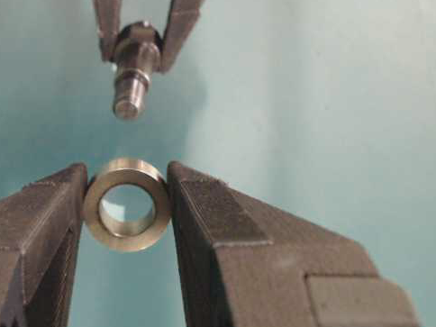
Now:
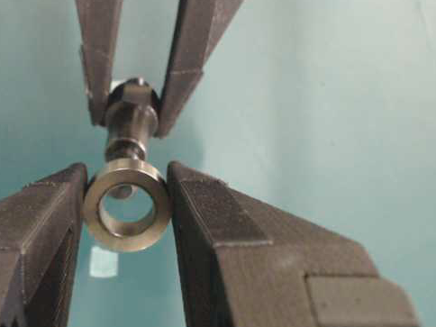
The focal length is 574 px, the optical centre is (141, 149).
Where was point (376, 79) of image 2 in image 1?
[367, 46]
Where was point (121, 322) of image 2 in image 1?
[126, 266]
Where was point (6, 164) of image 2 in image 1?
[21, 120]
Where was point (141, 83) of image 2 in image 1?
[146, 25]
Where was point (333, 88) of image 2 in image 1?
[326, 54]
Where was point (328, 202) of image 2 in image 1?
[320, 158]
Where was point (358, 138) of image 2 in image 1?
[349, 100]
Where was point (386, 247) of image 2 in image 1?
[374, 200]
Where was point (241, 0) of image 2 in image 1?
out of view
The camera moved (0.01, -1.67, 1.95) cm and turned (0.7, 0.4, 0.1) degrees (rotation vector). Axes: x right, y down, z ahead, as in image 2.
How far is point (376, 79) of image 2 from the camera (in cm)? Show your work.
Match in image 1: (367, 46)
Lens distortion: small
With the camera's turn undone = (367, 46) rotated by (-0.7, -0.4, -0.1) degrees = (362, 53)
Shift in y = 53 - 79 = -26 px
Pixels from centre = 53 - 149 = -96 px
Depth = (focal length × move down - pixels from centre × move ahead) / shift = (574 × (-1.67) - (-96) × 1.95) / (-26) = (-958.58 - (-187.2)) / (-26) = -771.38 / (-26) = 29.7 cm
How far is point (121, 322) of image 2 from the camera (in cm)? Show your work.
Match in image 1: (126, 266)
Lens distortion: small
With the camera's turn undone = (126, 266) rotated by (-0.7, -0.4, -0.1) degrees = (122, 273)
Shift in y = 273 - 322 = -49 px
Pixels from centre = 273 - 149 = 124 px
Depth = (focal length × move down - pixels from centre × move ahead) / shift = (574 × (-1.67) - 124 × 1.95) / (-49) = (-958.58 - 241.8) / (-49) = -1200.38 / (-49) = 24.5 cm
